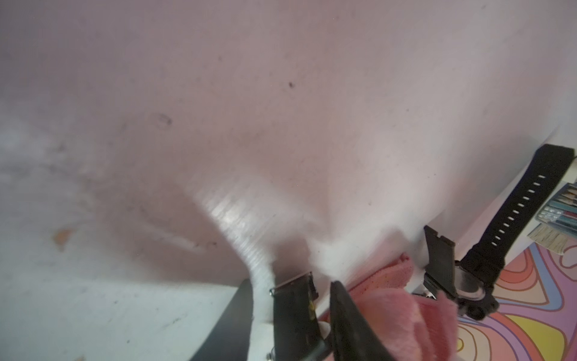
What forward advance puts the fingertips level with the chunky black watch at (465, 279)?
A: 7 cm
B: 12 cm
A: 7 cm
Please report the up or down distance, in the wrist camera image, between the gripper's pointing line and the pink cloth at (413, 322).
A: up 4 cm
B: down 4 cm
B: down 4 cm
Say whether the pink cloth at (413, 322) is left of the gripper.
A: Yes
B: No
B: No
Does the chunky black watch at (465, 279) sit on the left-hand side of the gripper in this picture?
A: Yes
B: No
B: No
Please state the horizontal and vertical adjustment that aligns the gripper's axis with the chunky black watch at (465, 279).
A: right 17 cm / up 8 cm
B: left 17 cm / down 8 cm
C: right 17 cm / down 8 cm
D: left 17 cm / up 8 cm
C: right 17 cm / down 8 cm
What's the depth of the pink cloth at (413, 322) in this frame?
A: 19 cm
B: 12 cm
B: 12 cm
